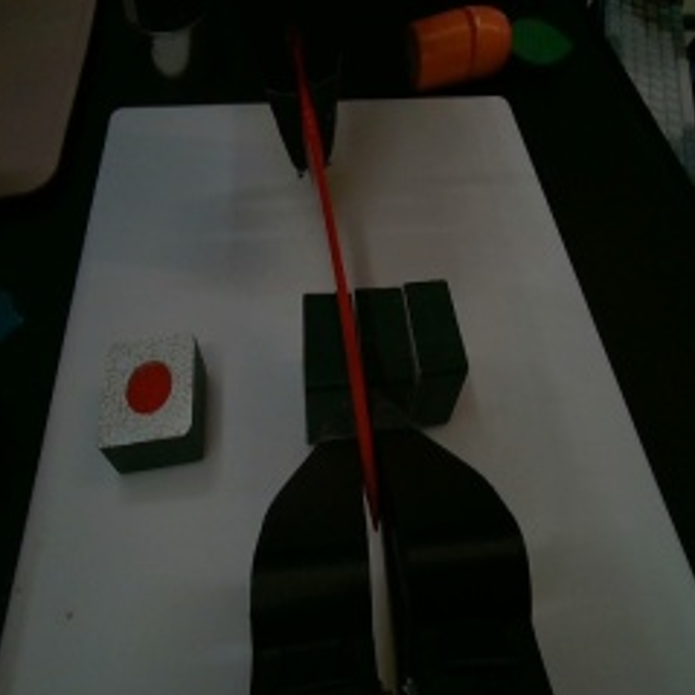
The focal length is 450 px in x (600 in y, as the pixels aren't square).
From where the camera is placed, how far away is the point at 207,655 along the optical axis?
0.467 feet

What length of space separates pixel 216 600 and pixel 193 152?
0.166 m

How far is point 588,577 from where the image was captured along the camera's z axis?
6.12 inches

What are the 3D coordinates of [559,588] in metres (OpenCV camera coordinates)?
(0.074, 0.063, 0.153)

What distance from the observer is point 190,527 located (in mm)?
158

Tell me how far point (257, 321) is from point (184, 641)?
3.77 inches

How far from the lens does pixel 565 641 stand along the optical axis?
5.78 inches

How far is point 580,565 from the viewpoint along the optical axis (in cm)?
15.7

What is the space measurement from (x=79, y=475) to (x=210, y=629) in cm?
6.6

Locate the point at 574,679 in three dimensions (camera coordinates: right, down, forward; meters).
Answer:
(0.074, 0.081, 0.142)

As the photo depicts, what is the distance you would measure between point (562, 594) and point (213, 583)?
0.395ft

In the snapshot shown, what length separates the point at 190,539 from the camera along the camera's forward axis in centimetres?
15.7

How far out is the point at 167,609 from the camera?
14.7cm

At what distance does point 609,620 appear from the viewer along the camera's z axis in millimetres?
150

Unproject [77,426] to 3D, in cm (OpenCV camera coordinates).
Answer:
(-10.4, 2.3, 17.2)

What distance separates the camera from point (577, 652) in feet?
0.477
